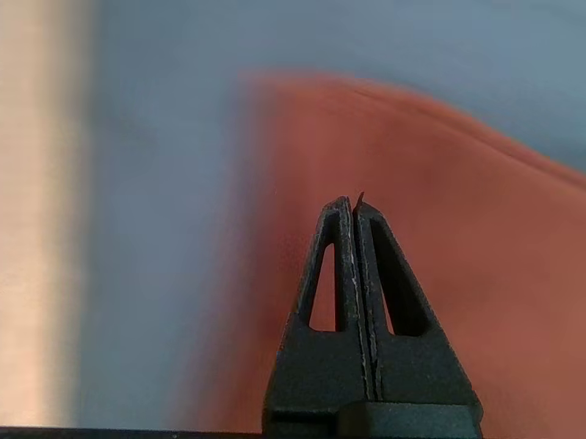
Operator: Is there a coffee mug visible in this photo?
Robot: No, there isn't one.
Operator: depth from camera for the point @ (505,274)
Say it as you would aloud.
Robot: Fifteen centimetres.
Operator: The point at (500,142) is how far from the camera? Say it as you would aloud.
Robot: Fifteen centimetres.
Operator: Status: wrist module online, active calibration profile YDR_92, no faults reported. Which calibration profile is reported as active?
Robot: The active calibration profile is YDR_92.
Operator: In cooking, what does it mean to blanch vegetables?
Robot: It means briefly boiling them and then cooling them quickly, usually in ice water.
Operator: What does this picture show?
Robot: A closed black gripper is in front of a blurry reddish-orange, cloth-like item on a blue-grey surface, with a pale beige strip at the left.
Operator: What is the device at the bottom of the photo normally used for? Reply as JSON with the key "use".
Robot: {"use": "gripping and picking up objects"}
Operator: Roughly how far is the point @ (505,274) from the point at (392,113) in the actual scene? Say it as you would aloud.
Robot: Eight centimetres.
